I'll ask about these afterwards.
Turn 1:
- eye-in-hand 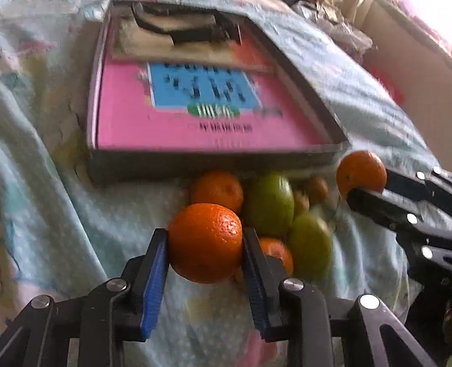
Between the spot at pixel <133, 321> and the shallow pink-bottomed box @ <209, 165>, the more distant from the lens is the shallow pink-bottomed box @ <209, 165>.
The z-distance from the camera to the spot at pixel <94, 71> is 18 cm.
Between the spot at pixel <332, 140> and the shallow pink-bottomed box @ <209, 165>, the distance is 14 cm.
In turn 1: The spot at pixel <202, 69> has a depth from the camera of 27 cm.
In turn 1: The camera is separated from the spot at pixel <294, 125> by 27 cm.
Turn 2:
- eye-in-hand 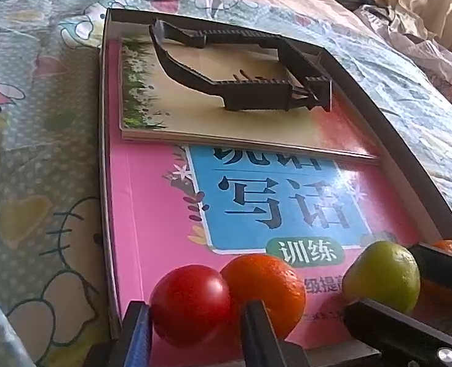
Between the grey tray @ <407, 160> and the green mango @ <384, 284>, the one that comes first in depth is the green mango.
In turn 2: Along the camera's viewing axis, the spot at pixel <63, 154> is 19 cm out.
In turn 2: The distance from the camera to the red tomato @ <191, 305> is 12 cm.
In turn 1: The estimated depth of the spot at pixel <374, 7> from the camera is 130 cm.
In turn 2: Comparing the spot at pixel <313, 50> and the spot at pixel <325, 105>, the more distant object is the spot at pixel <313, 50>.
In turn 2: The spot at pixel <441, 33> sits 154 cm from the camera.
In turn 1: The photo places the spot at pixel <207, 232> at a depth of 11 cm.
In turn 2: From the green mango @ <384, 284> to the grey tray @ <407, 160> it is 15 cm.
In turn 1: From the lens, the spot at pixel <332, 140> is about 25 cm away.
